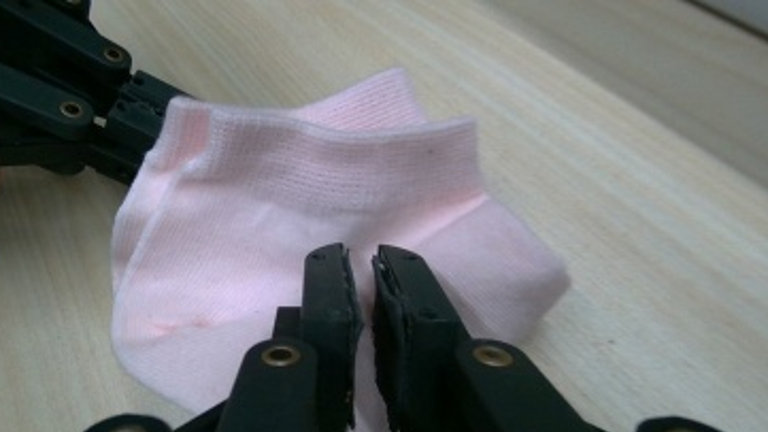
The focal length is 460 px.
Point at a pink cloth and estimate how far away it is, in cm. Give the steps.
Position in the image: (266, 184)
Opposite edges: (113, 272), (484, 189)
Size in the image = sqrt((484 - 113)**2 + (272 - 189)**2) = 380 px
True size ~ 8.1 cm
Distance from the camera = focal length * true size / size in the image = 460 * 8.1 / 380 = 9.8 cm
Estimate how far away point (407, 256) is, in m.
0.088
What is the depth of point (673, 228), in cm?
11.9
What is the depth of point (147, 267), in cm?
9.8
